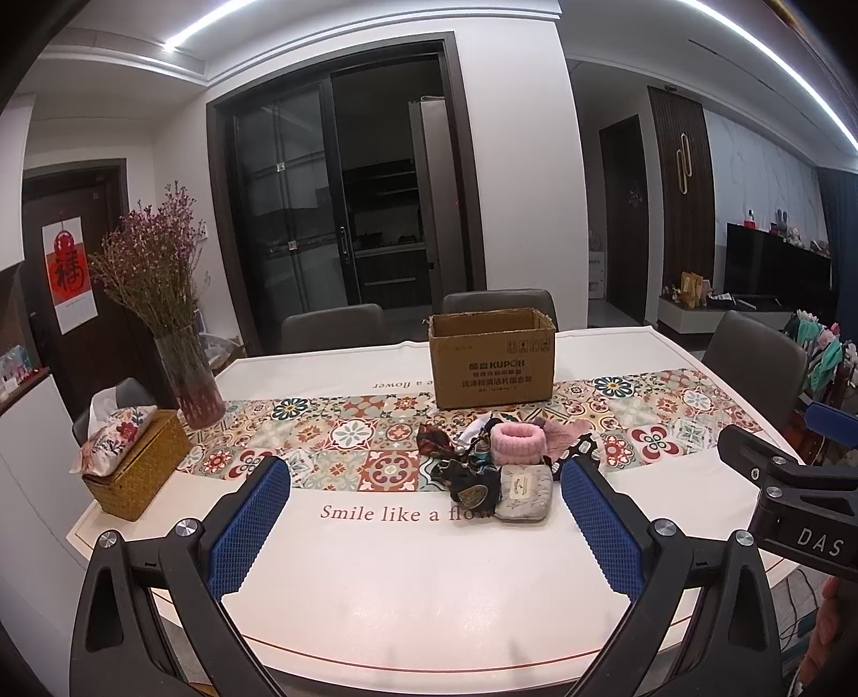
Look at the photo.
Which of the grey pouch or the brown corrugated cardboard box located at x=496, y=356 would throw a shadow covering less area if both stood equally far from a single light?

The grey pouch.

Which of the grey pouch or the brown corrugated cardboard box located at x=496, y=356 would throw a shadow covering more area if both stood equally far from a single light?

The brown corrugated cardboard box.

